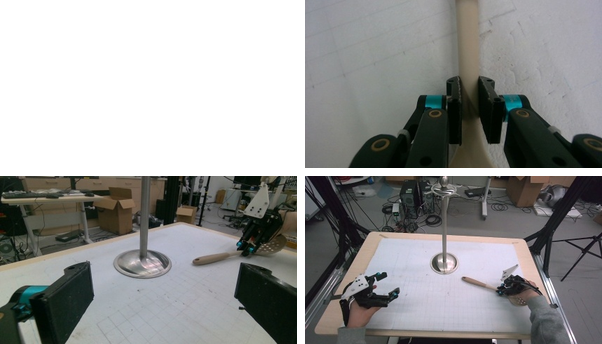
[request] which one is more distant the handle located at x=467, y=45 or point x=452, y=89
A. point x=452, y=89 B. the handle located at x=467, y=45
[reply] B
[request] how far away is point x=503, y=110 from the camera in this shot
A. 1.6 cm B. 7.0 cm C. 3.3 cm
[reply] B
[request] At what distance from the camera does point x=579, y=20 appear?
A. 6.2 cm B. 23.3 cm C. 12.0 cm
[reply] C
